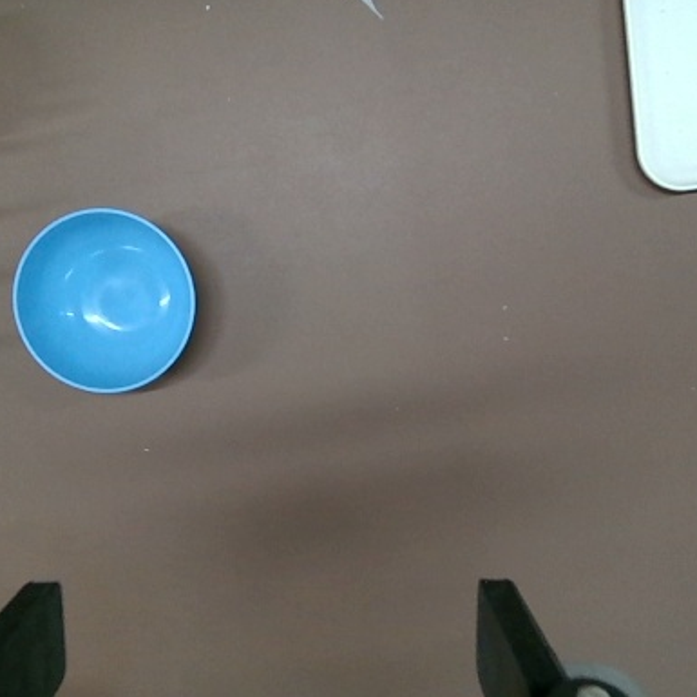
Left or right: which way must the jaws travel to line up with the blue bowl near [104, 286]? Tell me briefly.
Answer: I'm going with left.
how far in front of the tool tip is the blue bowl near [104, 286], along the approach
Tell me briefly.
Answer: The blue bowl near [104, 286] is 39.4 centimeters ahead.
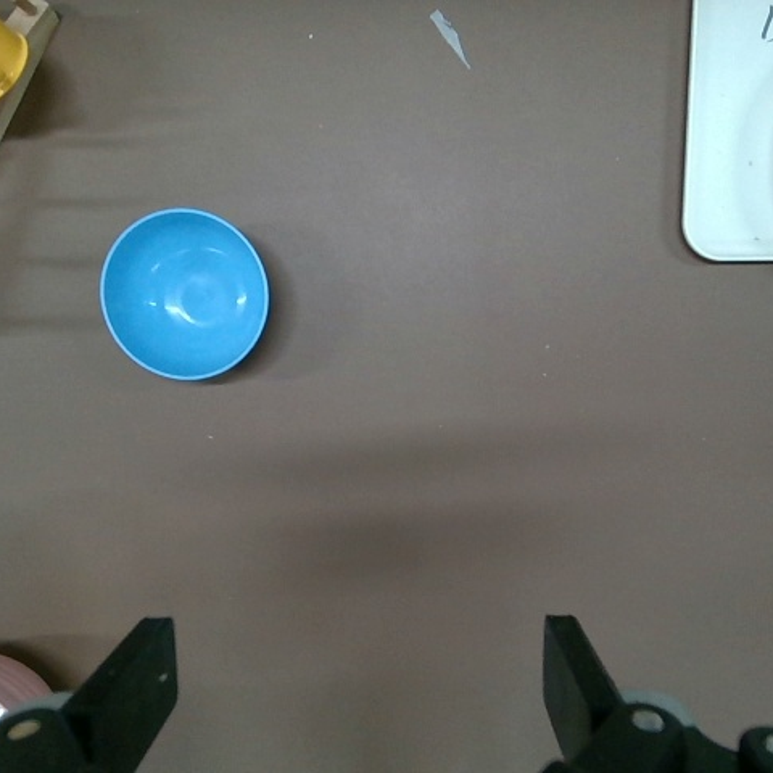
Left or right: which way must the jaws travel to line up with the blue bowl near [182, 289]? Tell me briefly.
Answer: I'm going with left.
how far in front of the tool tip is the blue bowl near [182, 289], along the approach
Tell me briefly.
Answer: The blue bowl near [182, 289] is 38.1 centimeters ahead.
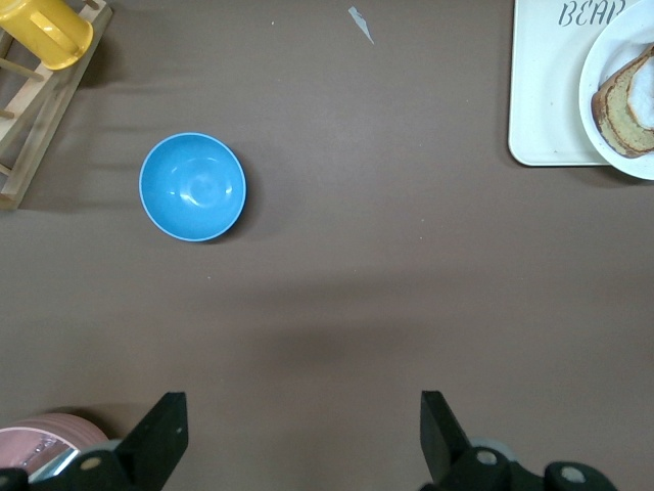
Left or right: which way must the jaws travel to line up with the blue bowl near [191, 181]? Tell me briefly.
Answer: I'm going with left.
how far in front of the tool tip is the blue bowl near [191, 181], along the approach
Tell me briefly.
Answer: The blue bowl near [191, 181] is 38.1 centimeters ahead.
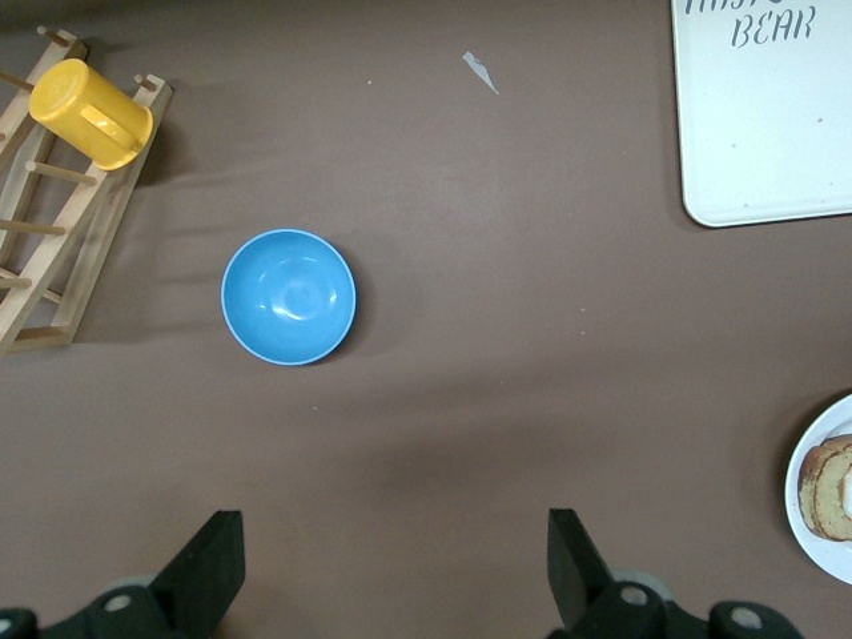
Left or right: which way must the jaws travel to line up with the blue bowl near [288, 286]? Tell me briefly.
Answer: I'm going with left.
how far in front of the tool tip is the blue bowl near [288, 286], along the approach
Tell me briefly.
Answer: The blue bowl near [288, 286] is 39.3 centimeters ahead.
